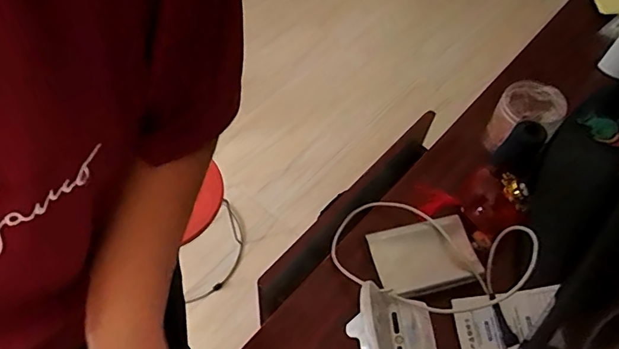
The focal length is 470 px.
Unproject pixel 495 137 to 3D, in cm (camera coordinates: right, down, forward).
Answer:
(26.5, -5.3, 67.5)

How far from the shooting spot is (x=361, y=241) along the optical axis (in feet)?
1.926

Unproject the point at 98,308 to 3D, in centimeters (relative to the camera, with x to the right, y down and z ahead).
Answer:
(-12.3, 7.8, 27.8)

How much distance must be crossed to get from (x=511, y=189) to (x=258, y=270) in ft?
3.095

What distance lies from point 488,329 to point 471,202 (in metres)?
0.149

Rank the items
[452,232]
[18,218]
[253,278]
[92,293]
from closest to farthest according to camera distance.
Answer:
[18,218] < [92,293] < [452,232] < [253,278]

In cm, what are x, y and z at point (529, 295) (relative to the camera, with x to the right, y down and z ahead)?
(25.2, 13.9, 54.5)

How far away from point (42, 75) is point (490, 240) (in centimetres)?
52.7

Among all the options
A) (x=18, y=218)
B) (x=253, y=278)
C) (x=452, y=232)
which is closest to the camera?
(x=18, y=218)

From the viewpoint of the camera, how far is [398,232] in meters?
0.582

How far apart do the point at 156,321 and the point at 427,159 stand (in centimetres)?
49.5

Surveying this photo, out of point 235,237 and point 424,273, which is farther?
point 235,237

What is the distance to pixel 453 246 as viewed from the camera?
57.6cm

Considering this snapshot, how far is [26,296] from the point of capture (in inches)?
9.70

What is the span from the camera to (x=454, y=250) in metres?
0.574

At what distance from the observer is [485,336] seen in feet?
1.783

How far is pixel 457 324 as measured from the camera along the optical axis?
54.5 cm

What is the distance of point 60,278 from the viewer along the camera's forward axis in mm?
264

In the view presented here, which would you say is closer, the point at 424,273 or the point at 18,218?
the point at 18,218

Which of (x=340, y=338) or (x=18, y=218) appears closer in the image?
(x=18, y=218)

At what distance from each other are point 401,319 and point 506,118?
31.8 cm

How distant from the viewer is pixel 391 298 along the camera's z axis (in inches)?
20.41

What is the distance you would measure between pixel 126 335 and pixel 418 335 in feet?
1.044
